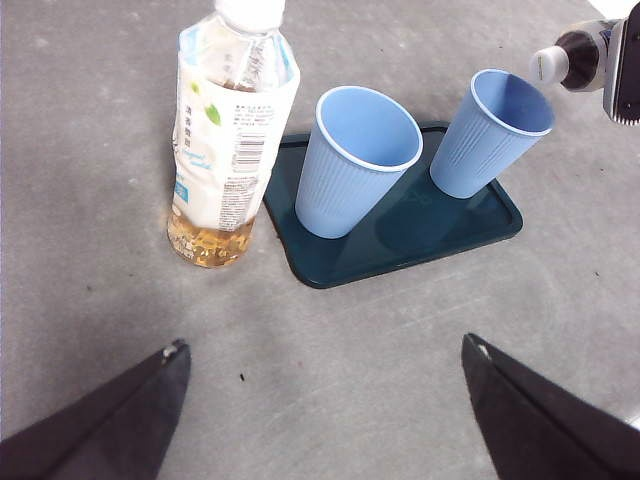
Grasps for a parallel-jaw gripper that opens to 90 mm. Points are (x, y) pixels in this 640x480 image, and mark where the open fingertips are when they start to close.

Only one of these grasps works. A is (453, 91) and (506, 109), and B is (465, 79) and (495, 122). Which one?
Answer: B

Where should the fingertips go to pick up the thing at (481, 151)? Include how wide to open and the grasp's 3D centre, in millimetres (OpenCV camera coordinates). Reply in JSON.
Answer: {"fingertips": [[457, 94], [535, 151]], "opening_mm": 90, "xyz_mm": [157, -111, 426]}

